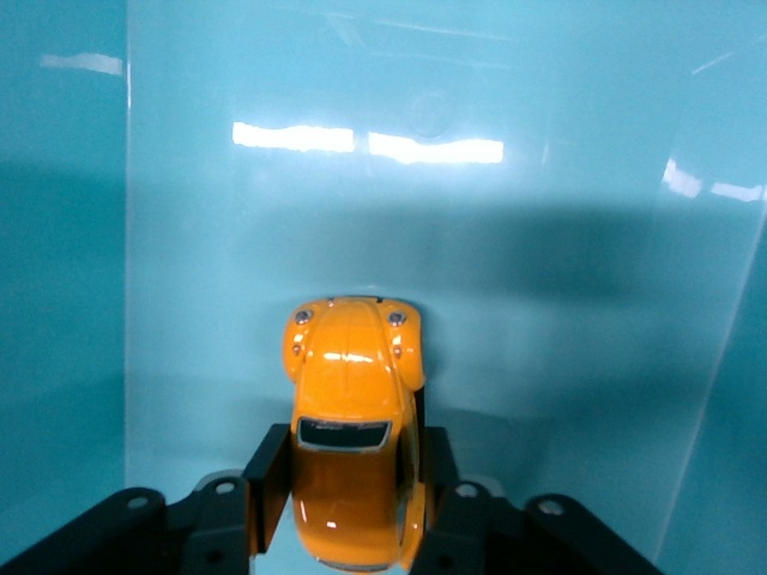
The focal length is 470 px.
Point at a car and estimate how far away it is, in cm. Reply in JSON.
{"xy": [352, 362], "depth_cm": 14.1}
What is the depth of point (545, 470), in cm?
18.1
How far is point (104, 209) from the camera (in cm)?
17.5
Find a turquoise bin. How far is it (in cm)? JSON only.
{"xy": [539, 173], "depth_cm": 16.2}
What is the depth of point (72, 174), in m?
0.16
